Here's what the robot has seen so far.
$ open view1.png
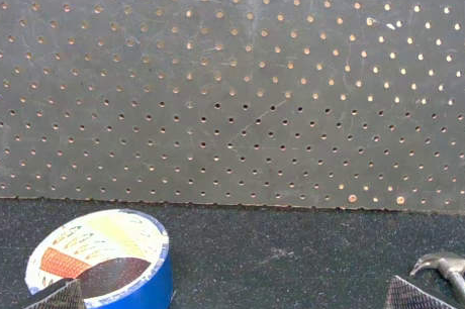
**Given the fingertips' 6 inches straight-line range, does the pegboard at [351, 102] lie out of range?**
yes

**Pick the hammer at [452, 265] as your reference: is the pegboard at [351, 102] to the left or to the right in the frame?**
left

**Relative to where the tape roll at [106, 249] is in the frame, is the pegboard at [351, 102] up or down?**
up

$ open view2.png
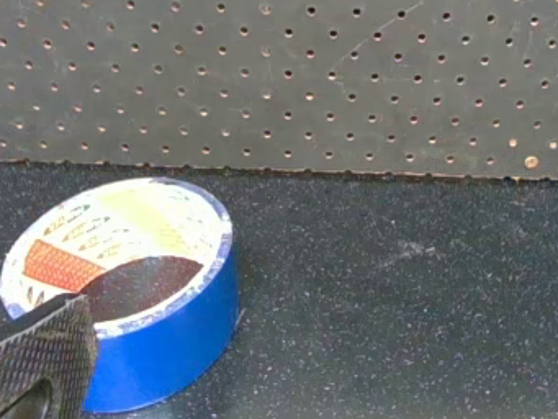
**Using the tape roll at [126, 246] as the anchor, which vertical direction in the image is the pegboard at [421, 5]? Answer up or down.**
up

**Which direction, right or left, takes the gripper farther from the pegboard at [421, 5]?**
left

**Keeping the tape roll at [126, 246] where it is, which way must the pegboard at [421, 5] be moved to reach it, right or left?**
left

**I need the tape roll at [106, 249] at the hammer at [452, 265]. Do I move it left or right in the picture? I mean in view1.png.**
right

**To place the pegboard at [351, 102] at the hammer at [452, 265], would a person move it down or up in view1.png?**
down

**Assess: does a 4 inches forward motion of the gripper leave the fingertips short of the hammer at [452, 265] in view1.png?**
yes

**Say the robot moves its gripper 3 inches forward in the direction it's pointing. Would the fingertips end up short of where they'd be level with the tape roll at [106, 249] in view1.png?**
yes

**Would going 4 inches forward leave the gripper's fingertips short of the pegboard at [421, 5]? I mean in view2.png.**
yes

